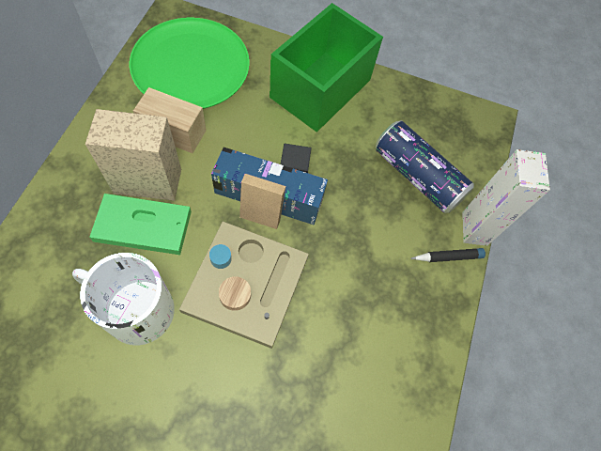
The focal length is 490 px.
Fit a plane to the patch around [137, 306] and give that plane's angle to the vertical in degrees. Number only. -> 90
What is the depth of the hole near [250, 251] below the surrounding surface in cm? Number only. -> 1.3
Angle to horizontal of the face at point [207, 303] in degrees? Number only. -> 0
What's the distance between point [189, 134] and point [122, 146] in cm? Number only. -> 11.5
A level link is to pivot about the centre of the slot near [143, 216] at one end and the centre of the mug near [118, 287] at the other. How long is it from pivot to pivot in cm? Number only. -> 11.7
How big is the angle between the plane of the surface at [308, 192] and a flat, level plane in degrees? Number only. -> 0
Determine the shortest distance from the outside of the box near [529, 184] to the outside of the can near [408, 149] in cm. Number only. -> 1.1
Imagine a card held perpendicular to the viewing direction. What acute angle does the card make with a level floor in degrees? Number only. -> 25
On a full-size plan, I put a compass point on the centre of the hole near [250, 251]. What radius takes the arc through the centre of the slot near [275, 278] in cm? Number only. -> 4.6
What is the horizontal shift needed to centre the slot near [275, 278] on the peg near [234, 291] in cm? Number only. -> 5.1
